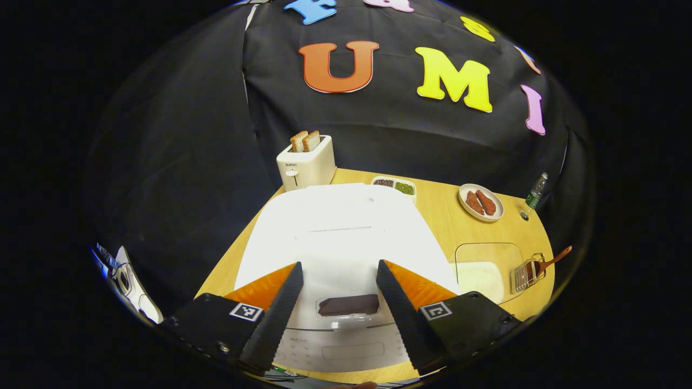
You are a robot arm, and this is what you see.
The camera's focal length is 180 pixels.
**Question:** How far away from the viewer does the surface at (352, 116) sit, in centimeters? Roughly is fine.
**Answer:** About 56 cm

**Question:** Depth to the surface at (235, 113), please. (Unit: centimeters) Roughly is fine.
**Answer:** About 50 cm

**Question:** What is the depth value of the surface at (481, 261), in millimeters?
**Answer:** About 283 mm

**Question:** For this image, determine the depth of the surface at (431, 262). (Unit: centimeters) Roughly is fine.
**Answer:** About 15 cm

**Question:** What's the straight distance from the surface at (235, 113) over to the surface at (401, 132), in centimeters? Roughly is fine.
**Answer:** About 66 cm

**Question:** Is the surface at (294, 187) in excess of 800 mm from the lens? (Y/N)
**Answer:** N

